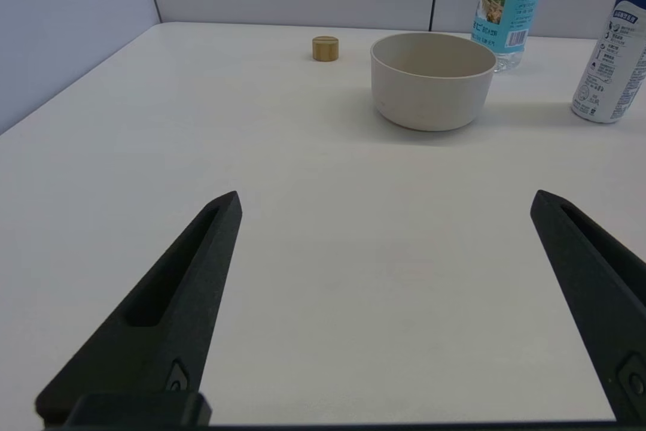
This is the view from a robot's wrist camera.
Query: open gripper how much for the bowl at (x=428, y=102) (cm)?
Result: 10.3 cm or so.
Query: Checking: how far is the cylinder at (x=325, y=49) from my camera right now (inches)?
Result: I'd say 18.2 in.
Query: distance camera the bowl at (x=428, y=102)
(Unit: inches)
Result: I'd estimate 12.7 in.
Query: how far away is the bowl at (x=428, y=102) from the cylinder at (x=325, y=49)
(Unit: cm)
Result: About 20.0 cm.
